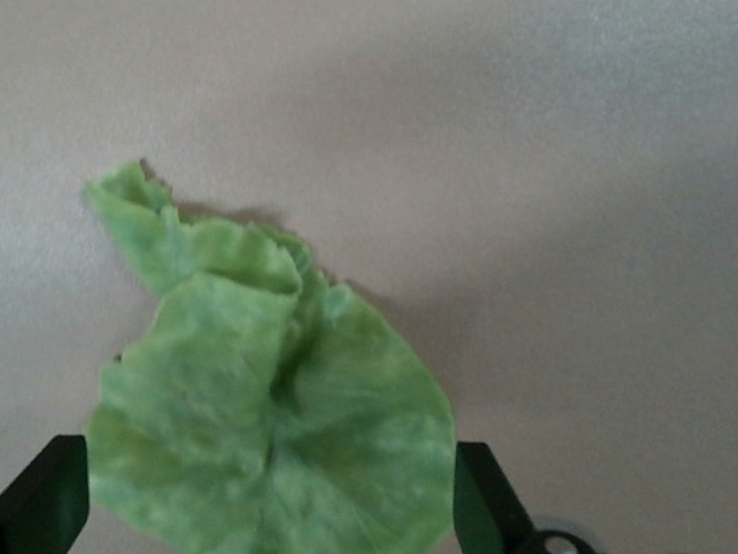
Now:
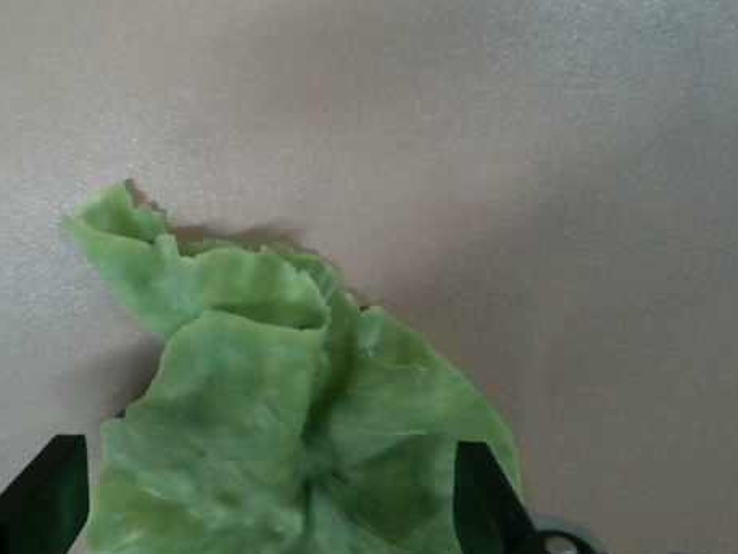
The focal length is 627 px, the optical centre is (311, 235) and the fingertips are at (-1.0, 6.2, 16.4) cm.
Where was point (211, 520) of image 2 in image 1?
[187, 456]
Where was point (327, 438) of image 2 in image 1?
[291, 392]
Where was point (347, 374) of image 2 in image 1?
[313, 338]
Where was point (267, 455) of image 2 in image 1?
[238, 400]
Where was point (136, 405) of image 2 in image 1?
[131, 350]
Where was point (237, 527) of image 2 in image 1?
[208, 463]
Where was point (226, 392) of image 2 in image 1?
[208, 343]
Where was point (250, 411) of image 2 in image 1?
[227, 361]
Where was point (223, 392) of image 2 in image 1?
[206, 343]
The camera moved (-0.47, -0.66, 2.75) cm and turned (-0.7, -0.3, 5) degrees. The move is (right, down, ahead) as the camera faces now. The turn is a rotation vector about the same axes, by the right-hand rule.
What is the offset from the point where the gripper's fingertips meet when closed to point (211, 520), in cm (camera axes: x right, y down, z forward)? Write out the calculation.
In image 1: (187, 456)
Lens distortion: small
With the camera's turn undone = (187, 456) rotated by (0.7, 0.3, -5) degrees = (210, 457)
Parallax in y = 457 - 520 = -63 px
Pixels from centre = 457 - 235 = 222 px
Depth = (focal length * move down - pixels from centre * move ahead) / parallax = (627 * (-0.66) - 222 * 2.75) / (-63) = (-413.82 - 610.5) / (-63) = -1024.32 / (-63) = 16.3 cm
Right of the camera = (x - centre x) * depth / focal length = (211 - 311) * 16.3 / 627 = -2.6 cm
Down from the camera = (y - centre y) * depth / focal length = (520 - 235) * 16.3 / 627 = 7.4 cm
From the fingertips = (right, down, depth) - fingertips = (-2.6, 7.4, 16.3) - (-1.0, 6.2, 16.4) = (-1.6, 1.2, -0.1) cm
Between the fingers? maybe
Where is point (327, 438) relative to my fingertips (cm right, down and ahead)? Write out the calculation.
In image 1: (291, 392)
Lens distortion: small
With the camera's turn undone = (291, 392) rotated by (0.7, 0.3, -5) degrees = (308, 385)
Parallax in y = 385 - 438 = -53 px
Pixels from centre = 385 - 235 = 150 px
Depth = (focal length * move down - pixels from centre * move ahead) / parallax = (627 * (-0.66) - 150 * 2.75) / (-53) = (-413.82 - 412.5) / (-53) = -826.32 / (-53) = 15.6 cm
Right of the camera = (x - centre x) * depth / focal length = (327 - 311) * 15.6 / 627 = 0.4 cm
Down from the camera = (y - centre y) * depth / focal length = (438 - 235) * 15.6 / 627 = 5.1 cm
From the fingertips = (right, down, depth) - fingertips = (0.4, 5.1, 15.6) - (-1.0, 6.2, 16.4) = (1.4, -1.1, -0.8) cm
Between the fingers? maybe
